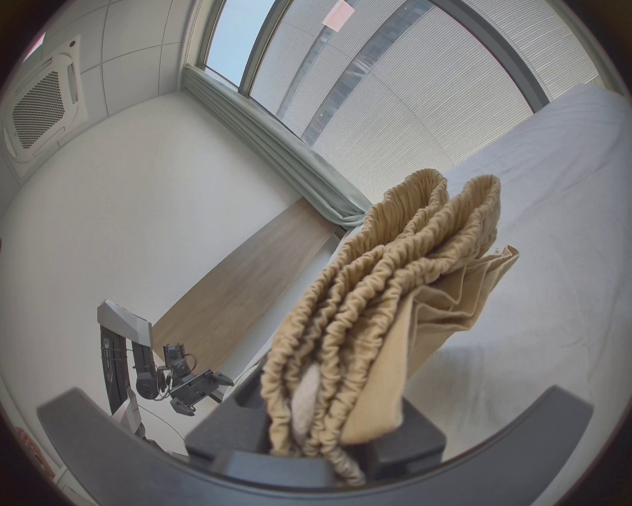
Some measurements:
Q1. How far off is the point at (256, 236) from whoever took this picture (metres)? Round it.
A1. 1.09 m or so.

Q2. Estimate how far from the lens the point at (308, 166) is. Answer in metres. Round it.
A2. Around 1.20 m.

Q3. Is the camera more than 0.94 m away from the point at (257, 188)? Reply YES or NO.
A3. YES

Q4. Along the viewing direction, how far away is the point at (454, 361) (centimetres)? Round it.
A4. 18 cm.

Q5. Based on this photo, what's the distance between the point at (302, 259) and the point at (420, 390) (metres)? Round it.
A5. It's about 1.04 m.

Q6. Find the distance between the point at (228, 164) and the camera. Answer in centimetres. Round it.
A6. 121 cm from the camera.

